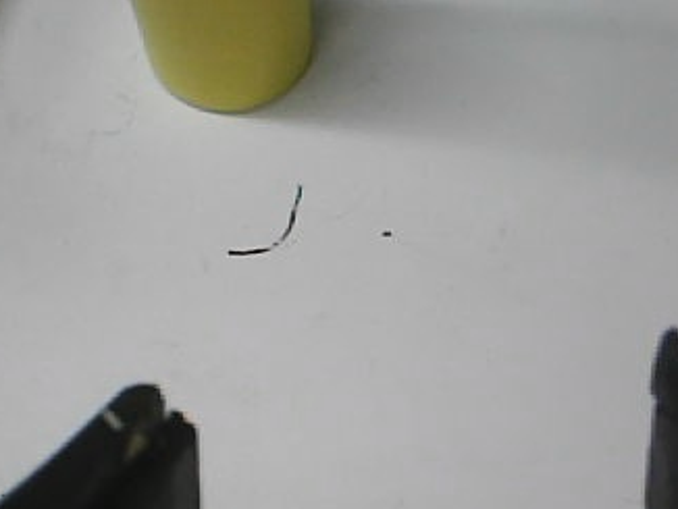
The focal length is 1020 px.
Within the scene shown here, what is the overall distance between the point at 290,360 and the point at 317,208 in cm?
5.7

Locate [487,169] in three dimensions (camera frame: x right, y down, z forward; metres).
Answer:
(0.055, -0.032, 0.377)

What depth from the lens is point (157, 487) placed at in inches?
4.05

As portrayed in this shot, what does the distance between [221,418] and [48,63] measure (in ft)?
0.514

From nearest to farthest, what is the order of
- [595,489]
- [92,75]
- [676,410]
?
[676,410]
[595,489]
[92,75]

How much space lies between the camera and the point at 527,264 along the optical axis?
362 millimetres

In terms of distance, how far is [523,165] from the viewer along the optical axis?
37.8 cm

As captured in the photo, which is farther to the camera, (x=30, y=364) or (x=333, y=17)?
(x=333, y=17)

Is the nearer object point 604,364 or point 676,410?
point 676,410

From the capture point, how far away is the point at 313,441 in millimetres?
339

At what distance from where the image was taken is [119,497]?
0.305ft

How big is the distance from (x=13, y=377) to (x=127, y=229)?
0.203 feet

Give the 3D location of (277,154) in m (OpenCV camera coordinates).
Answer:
(-0.023, -0.037, 0.381)

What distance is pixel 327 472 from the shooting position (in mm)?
335

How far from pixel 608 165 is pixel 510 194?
0.040 meters

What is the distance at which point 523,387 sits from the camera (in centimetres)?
34.5

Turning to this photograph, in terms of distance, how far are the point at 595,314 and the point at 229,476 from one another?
0.134 m

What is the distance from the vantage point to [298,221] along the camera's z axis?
0.371 m

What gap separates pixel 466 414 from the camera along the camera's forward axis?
0.341m

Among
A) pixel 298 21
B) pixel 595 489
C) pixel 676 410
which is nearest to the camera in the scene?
pixel 676 410

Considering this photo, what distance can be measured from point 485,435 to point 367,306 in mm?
59

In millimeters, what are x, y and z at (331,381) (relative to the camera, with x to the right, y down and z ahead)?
(-2, 42, 347)
